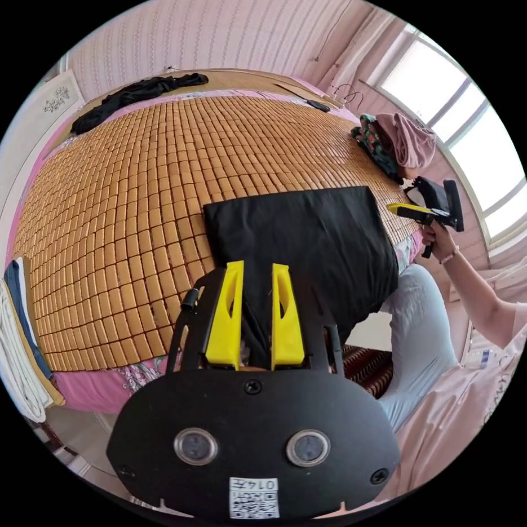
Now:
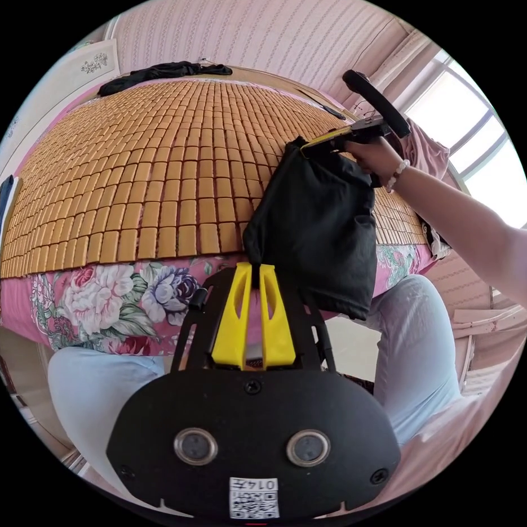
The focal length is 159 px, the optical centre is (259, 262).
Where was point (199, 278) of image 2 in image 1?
hidden
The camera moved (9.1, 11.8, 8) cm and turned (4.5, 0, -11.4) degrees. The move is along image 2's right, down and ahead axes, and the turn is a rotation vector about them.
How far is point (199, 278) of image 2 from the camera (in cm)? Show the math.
Match in image 1: hidden, so can't triangulate
Estimated depth: about 17.0 cm
